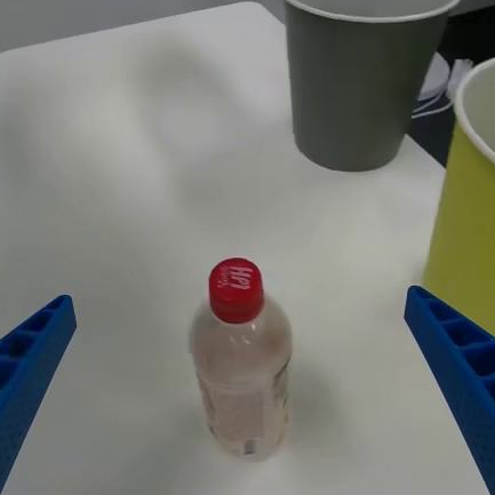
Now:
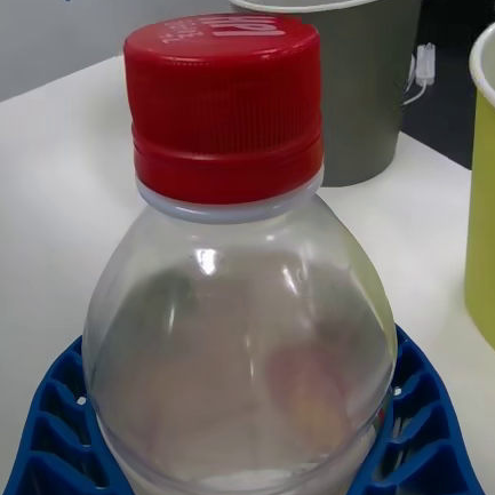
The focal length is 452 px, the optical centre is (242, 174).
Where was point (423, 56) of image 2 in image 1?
[459, 70]
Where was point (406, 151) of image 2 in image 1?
[407, 152]
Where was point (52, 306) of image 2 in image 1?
[86, 221]
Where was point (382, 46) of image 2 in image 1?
[400, 60]
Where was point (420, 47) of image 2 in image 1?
[457, 61]
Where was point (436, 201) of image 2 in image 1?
[421, 200]
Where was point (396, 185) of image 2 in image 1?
[390, 180]
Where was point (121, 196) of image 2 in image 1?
[156, 143]
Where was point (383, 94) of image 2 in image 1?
[394, 100]
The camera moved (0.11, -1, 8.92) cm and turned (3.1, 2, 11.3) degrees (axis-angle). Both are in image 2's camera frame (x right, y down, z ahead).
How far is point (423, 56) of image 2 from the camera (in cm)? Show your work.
Match in image 1: (459, 70)
Lens distortion: small
Corrected for the turn = (459, 70) rotated by (-3.1, -2, -11.3) degrees = (416, 59)
Parallax in x = 416 - 423 = -7 px, too small to triangulate
Depth by eye ~ 211.0 cm
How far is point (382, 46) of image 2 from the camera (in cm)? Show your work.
Match in image 1: (400, 60)
Lens distortion: small
Corrected for the turn = (400, 60) rotated by (-3.1, -2, -11.3) degrees = (358, 60)
Parallax in x = 358 - 382 = -24 px
Pixels from centre = 358 - 242 = 116 px
Depth = (focal length * move right - pixels from centre * move ahead) / parallax = (452 * 0.11 - 116 * 8.92) / (-24) = (49.72 - 1034.72) / (-24) = -985 / (-24) = 41.0 cm
